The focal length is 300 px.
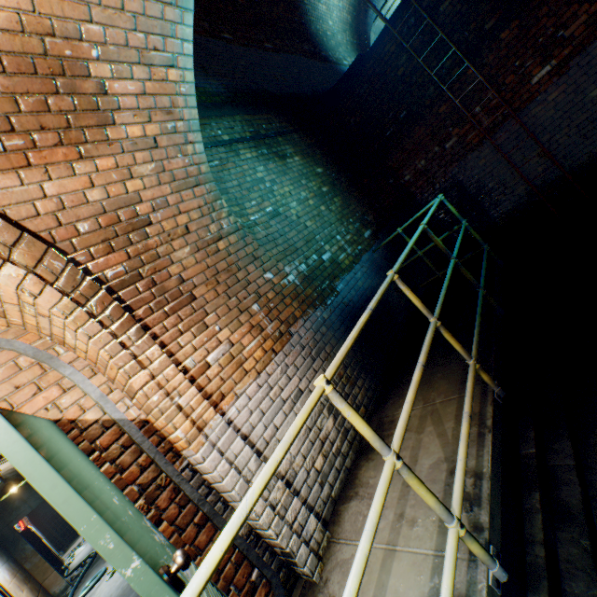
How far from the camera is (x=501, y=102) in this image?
4.84 meters

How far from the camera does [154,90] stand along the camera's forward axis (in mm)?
2354

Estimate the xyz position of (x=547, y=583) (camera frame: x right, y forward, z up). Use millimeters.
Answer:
(1512, 1815, -1733)

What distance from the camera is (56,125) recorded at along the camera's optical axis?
1895 mm

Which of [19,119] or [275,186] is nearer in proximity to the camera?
[19,119]

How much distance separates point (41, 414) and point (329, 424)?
2.34 m

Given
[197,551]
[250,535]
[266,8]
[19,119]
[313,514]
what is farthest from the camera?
[266,8]

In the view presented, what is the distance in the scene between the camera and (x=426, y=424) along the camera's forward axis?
262 cm

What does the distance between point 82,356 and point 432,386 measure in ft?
10.1

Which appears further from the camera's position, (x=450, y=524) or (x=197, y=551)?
(x=197, y=551)

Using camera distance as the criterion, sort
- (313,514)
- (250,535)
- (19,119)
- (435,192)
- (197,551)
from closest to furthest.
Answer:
1. (19,119)
2. (197,551)
3. (250,535)
4. (313,514)
5. (435,192)

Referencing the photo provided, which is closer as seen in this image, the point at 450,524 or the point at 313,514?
the point at 450,524

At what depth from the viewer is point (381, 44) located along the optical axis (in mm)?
5461

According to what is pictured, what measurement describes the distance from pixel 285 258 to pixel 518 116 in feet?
15.7

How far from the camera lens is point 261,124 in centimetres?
532

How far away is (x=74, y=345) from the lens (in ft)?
6.97

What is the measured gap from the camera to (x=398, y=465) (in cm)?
144

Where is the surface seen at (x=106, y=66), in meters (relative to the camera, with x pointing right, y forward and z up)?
(-1.30, 2.02, 1.57)

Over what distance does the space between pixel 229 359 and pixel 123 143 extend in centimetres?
194

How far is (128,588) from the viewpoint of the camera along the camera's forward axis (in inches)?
186

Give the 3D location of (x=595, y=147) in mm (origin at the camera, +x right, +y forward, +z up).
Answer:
(4751, 4773, 2409)

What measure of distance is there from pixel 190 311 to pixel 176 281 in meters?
0.29

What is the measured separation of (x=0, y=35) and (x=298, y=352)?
3026 mm
